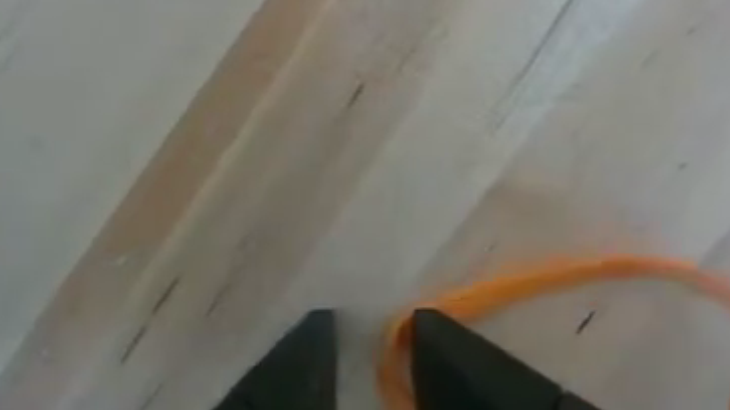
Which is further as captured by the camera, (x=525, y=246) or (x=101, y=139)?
(x=525, y=246)

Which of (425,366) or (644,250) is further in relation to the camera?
(644,250)

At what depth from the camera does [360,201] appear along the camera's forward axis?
0.101 m

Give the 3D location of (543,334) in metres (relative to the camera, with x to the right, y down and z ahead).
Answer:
(0.031, 0.023, 0.117)

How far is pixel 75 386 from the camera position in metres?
0.099

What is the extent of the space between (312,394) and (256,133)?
0.039 meters

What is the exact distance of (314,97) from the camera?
94 mm

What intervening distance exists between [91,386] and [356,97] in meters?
0.061

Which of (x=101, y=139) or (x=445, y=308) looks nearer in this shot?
(x=101, y=139)

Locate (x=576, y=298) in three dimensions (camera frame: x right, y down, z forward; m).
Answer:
(0.036, 0.016, 0.116)

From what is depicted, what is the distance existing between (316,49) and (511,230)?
44mm

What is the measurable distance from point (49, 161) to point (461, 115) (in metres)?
0.060

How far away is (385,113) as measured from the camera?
9.7 centimetres

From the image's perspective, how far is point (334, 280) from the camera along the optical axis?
0.341 feet

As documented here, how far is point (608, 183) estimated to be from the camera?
0.110 meters

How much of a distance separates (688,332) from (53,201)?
0.368 ft

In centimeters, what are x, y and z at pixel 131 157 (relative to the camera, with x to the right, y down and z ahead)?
(-3.3, -0.7, 9.0)

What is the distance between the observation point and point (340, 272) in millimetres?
104

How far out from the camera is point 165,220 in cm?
9.4

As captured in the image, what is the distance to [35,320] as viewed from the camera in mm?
94

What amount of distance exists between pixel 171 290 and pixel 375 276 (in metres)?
0.032
